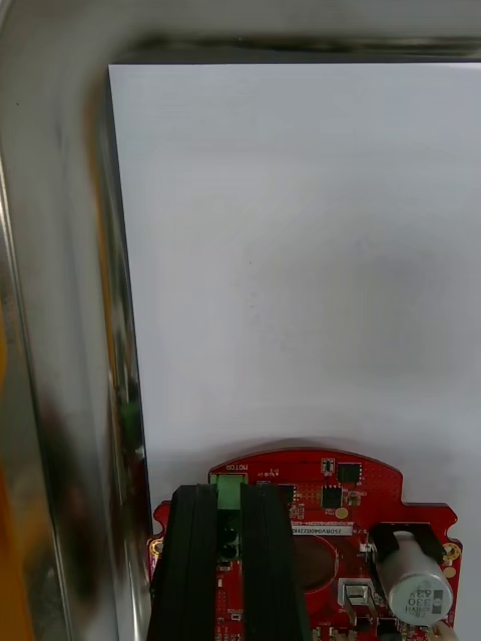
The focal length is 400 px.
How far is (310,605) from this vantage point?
120mm

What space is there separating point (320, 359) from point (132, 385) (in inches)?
2.09

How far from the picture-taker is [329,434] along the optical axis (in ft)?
0.38

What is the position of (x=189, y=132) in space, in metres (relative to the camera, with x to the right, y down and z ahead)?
(-0.010, -0.043, 0.094)

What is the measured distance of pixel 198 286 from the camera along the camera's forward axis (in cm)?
10.4

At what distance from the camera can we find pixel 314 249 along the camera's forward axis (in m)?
0.10

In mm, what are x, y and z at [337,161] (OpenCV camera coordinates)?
(26, -37, 97)

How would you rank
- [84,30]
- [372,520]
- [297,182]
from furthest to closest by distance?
[372,520], [297,182], [84,30]

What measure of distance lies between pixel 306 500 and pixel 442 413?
4.8 centimetres

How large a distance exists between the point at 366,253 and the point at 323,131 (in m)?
0.03

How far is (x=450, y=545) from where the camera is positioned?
0.12 metres

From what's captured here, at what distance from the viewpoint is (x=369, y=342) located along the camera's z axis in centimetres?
10.9

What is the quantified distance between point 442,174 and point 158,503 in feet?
0.40

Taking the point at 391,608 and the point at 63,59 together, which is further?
the point at 391,608

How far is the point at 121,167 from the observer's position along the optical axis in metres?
0.10

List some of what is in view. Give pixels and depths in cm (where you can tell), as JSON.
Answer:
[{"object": "white sheet", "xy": [302, 251], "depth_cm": 10.2}, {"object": "capacitor", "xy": [419, 590], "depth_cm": 10.3}, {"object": "green connector", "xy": [226, 490]}]

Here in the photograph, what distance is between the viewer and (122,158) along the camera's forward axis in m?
0.10

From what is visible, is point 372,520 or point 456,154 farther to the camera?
point 372,520
